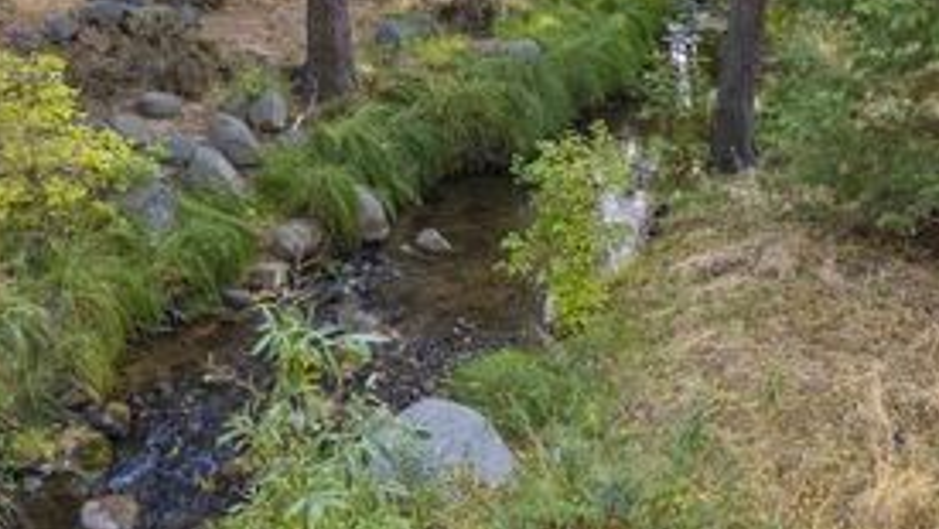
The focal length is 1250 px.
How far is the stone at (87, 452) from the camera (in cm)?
596.5
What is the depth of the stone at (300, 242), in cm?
804.3
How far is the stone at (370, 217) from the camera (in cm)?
853.1
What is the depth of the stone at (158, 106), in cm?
889.8
